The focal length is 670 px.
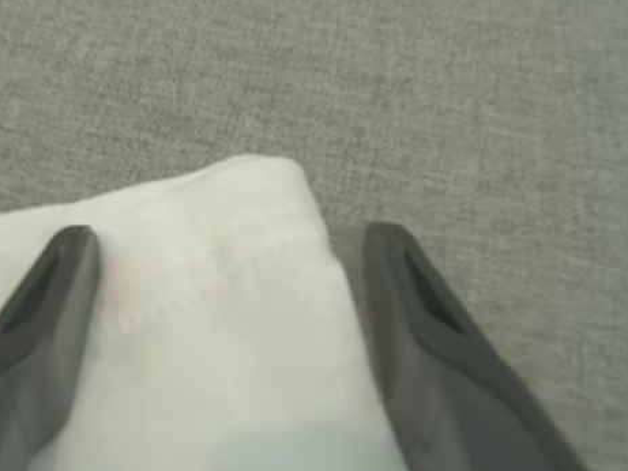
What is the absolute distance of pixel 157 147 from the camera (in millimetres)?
117

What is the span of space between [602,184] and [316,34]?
59mm

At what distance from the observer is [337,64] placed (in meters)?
0.132

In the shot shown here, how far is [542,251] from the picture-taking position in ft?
0.393

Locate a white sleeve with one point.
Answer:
(206, 233)

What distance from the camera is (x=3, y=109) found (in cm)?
11.7

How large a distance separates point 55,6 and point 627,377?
4.81 inches

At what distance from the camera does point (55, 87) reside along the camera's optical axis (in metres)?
0.121

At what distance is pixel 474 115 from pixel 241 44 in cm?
4.6

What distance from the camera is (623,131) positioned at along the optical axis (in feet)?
0.446

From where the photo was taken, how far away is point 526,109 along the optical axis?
13.4 centimetres

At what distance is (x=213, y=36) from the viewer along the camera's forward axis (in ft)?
0.427

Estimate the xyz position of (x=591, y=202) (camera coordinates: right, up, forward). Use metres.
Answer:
(0.048, 0.006, 0.126)

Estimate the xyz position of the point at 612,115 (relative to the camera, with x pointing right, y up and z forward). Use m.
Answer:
(0.057, 0.023, 0.138)

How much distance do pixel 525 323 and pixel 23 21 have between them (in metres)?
0.108
